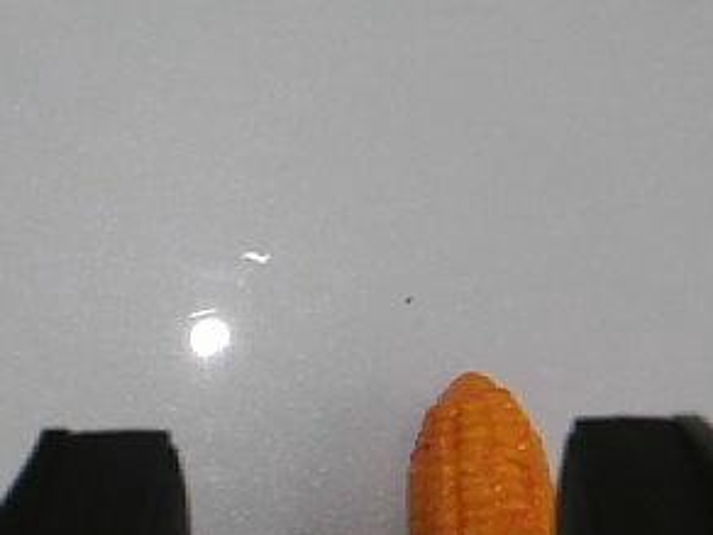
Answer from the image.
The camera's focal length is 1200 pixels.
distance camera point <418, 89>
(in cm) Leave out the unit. 42.9
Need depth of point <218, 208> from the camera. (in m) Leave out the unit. 0.410
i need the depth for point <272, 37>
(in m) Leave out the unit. 0.450
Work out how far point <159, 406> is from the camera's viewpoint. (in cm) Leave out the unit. 37.3
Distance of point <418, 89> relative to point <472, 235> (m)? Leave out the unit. 0.066
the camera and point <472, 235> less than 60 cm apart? yes
